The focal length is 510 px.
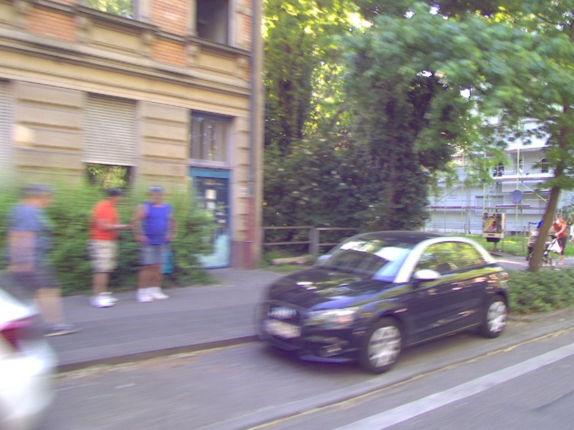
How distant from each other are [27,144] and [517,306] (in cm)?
910

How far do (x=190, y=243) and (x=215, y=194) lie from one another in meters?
2.45

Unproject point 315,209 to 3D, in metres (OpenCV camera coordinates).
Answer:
(0.86, -0.17, 15.25)

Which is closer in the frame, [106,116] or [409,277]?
[409,277]

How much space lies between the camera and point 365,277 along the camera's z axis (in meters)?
5.62

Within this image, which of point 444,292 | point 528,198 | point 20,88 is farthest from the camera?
point 528,198

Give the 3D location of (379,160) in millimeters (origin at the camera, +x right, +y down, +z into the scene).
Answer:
(2736, -1572, 14938)

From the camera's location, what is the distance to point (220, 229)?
12.1m

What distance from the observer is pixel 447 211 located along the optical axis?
42.6 metres

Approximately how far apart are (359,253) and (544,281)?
5060 millimetres

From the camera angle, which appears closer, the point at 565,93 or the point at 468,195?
the point at 565,93

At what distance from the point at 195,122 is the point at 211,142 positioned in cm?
165

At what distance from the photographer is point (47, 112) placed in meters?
9.42

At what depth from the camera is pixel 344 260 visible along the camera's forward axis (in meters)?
6.54

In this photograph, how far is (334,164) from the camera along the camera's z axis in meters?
15.1

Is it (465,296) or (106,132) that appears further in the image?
(106,132)

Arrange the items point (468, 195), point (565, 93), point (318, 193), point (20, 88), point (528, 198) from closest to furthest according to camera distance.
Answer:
point (565, 93) → point (20, 88) → point (318, 193) → point (528, 198) → point (468, 195)

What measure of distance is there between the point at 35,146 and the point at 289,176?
8922 mm

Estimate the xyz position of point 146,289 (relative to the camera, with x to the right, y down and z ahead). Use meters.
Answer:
(-2.26, 1.16, 8.18)

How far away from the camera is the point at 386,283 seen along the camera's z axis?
18.1ft

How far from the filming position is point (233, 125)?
12220mm

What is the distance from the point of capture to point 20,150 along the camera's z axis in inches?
360

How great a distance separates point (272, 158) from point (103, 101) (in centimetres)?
824
